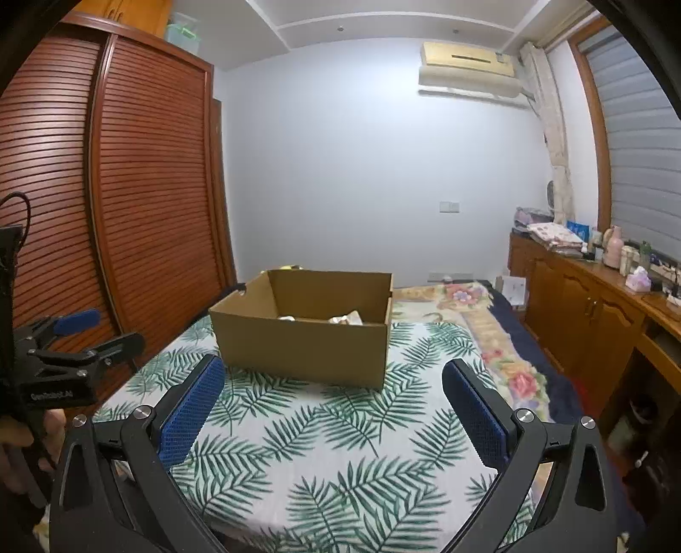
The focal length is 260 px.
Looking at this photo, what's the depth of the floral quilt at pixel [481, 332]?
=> 975 mm.
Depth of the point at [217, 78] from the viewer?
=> 1804 mm.
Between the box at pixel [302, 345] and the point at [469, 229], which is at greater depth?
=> The point at [469, 229].
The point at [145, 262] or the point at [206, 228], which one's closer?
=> The point at [145, 262].
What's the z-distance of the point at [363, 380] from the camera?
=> 395 mm.
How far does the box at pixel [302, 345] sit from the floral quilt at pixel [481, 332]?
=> 901 mm.
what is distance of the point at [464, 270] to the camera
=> 2090 mm.
